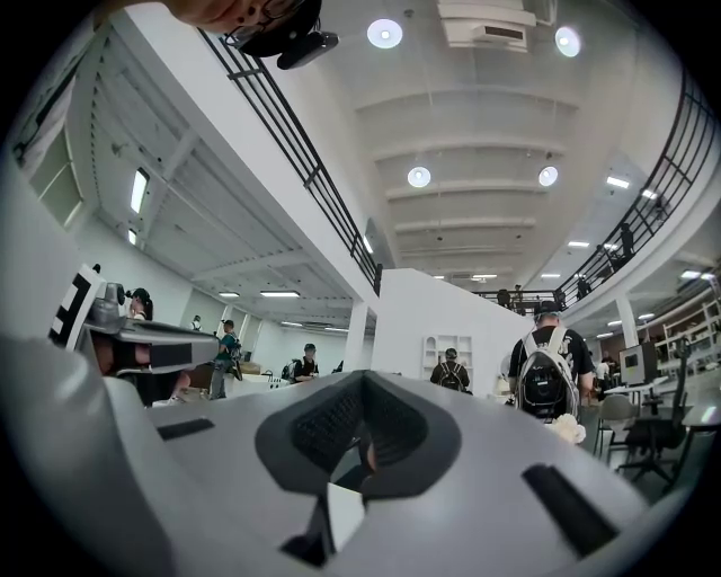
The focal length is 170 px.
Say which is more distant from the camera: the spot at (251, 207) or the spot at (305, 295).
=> The spot at (305, 295)
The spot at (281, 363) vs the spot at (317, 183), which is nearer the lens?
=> The spot at (317, 183)
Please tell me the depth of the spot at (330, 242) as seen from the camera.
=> 2.39 m
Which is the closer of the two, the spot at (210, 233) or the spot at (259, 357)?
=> The spot at (210, 233)
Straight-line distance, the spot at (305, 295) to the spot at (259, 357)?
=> 5.02 m
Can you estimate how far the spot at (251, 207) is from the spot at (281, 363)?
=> 6.89 m
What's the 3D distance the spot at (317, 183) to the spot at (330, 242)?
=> 0.97 m
